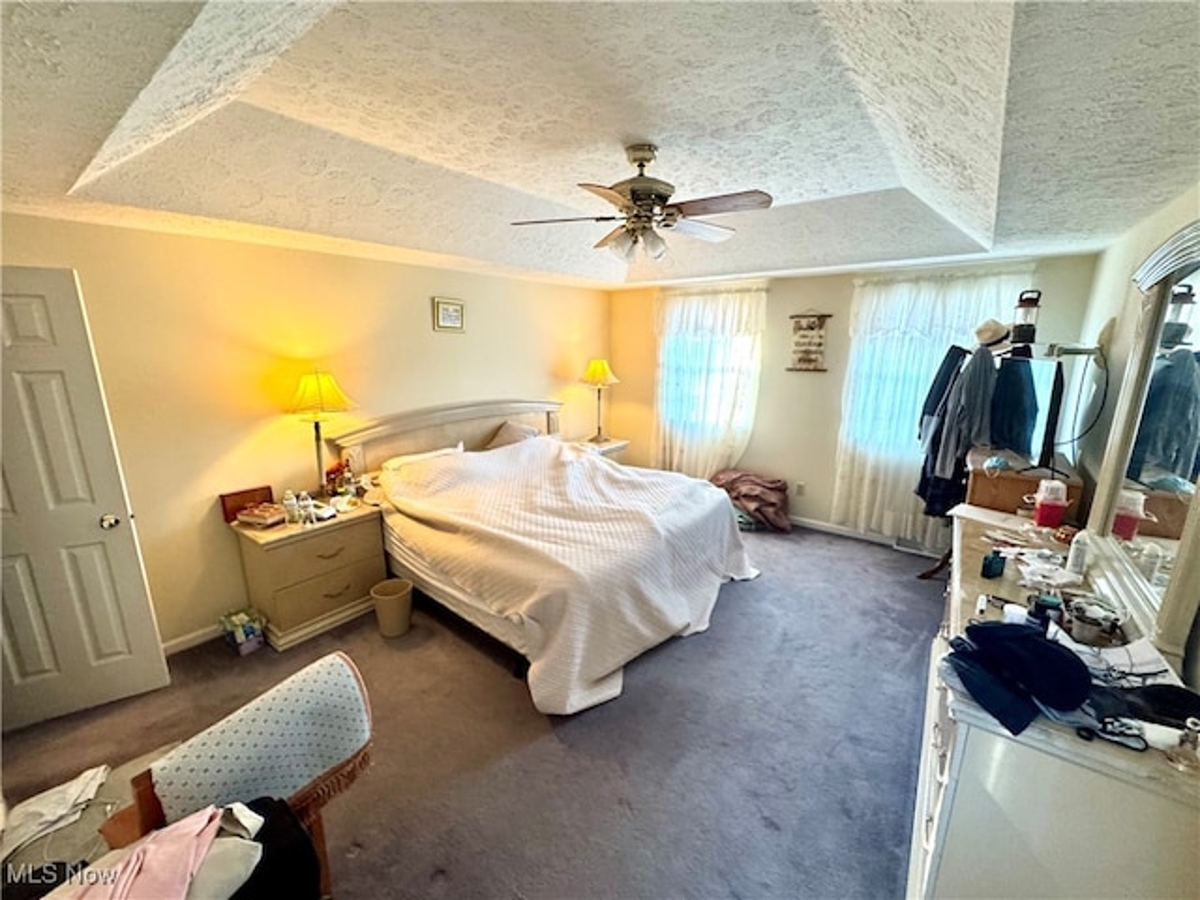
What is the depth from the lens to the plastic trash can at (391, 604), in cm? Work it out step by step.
Opposite edges: (391, 578), (391, 638)
Real size parallel to the image plane ≈ 35.4 cm
Size in pixels = 638 - 578 = 60 px
Focal length ≈ 470 px
Distance from the camera = focal length * real size / size in pixels = 470 * 35.4 / 60 = 277.3 cm
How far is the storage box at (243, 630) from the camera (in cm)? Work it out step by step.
Opposite edges: (244, 609), (244, 655)
Real size parallel to the image plane ≈ 26.0 cm
Size in pixels = 655 - 609 = 46 px
Distance from the camera = focal length * real size / size in pixels = 470 * 26.0 / 46 = 265.7 cm
